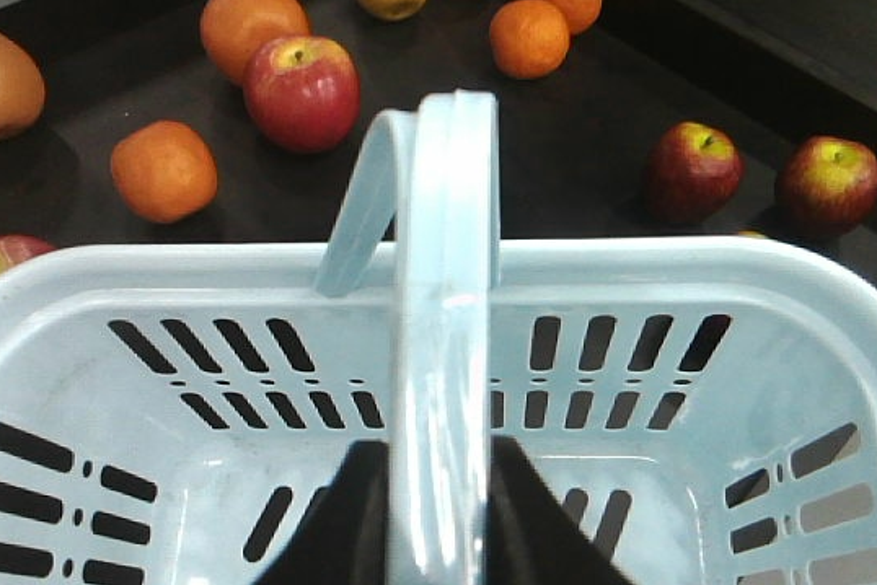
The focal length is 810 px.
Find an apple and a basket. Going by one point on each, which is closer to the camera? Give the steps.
Apple: pixel (300, 85), depth ≈ 63.6 cm
Basket: pixel (735, 416), depth ≈ 27.8 cm
Comparison: 27.8 < 63.6
Closer: basket
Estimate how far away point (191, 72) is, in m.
0.752
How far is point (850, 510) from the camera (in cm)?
23.0
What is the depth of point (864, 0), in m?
0.913
